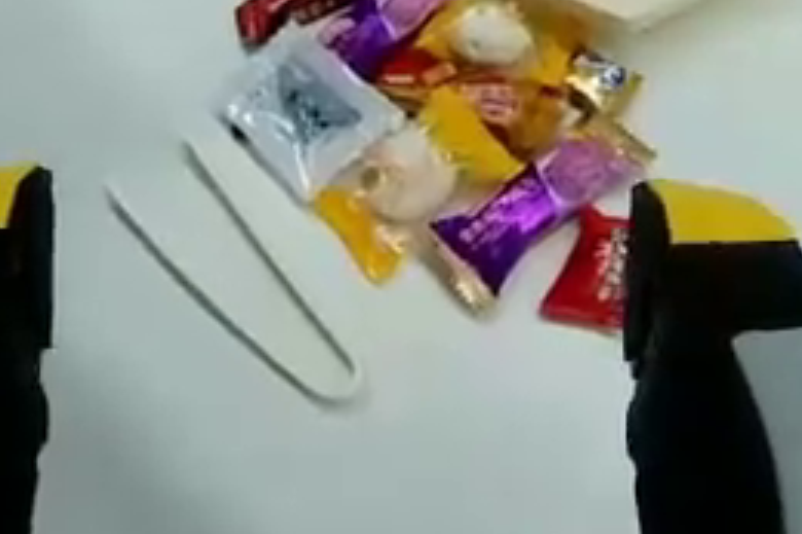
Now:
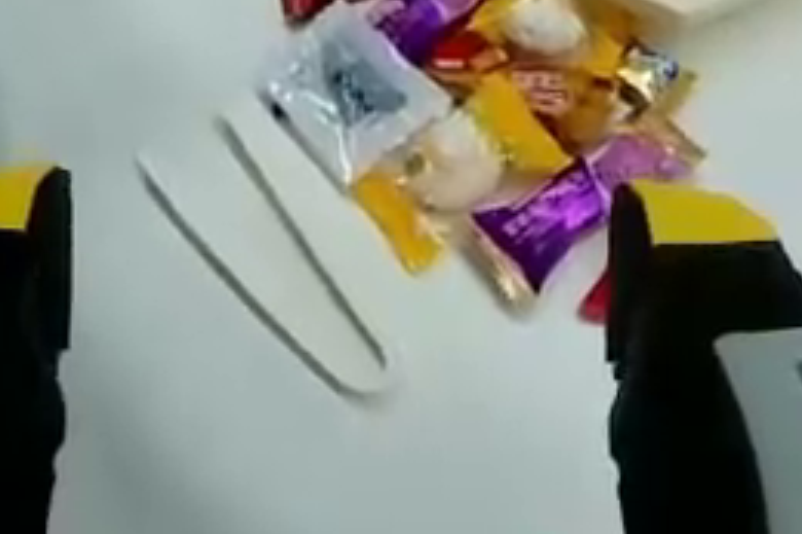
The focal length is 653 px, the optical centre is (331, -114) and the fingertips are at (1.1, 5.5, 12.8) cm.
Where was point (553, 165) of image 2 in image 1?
[505, 172]
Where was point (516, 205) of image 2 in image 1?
[471, 212]
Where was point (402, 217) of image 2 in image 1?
[361, 229]
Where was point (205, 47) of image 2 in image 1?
[164, 73]
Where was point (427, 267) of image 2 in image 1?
[388, 275]
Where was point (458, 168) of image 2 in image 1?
[412, 179]
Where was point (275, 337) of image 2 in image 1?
[245, 348]
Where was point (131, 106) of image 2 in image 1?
[95, 133]
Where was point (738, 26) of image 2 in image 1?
[682, 28]
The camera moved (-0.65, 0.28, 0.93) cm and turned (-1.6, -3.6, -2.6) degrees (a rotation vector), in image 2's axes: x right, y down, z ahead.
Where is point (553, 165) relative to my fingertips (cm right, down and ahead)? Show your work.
Same point in image 1: (505, 172)
Lens distortion: too large to triangulate
Estimated depth ≈ 20.9 cm
Right of the camera ≈ 8.0 cm
Down from the camera ≈ 10.0 cm
From the fingertips = (right, down, depth) - fingertips = (8.0, 10.0, 20.9) - (1.1, 5.5, 12.8) = (6.9, 4.5, 8.1) cm
Between the fingers? no
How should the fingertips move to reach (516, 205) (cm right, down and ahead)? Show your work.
Same point in image 1: (471, 212)
Lens distortion: too large to triangulate
Estimated depth ≈ 20.0 cm
Right of the camera ≈ 6.4 cm
Down from the camera ≈ 11.0 cm
From the fingertips = (right, down, depth) - fingertips = (6.4, 11.0, 20.0) - (1.1, 5.5, 12.8) = (5.3, 5.5, 7.2) cm
Between the fingers? no
